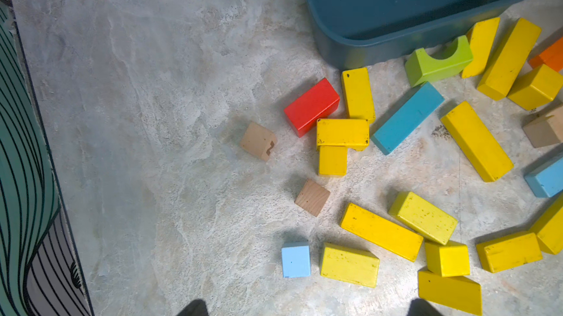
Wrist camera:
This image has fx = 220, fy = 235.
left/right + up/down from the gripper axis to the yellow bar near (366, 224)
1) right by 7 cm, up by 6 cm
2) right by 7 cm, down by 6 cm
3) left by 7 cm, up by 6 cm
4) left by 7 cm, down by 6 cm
2) right by 7 cm, down by 6 cm
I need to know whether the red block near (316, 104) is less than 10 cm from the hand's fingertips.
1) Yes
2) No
2) No
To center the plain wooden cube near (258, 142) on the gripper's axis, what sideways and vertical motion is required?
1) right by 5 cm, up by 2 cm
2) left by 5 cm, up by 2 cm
2) left by 5 cm, up by 2 cm
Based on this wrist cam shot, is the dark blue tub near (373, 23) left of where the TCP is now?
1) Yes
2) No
2) No
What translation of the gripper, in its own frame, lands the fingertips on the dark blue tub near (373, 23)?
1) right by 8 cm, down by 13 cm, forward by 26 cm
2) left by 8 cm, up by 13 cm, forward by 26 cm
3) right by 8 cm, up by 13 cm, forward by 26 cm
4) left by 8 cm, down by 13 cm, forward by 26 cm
3) right by 8 cm, up by 13 cm, forward by 26 cm
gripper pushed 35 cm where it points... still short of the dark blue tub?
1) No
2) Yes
1) No
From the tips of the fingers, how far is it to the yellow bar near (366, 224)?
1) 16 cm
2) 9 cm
1) 16 cm
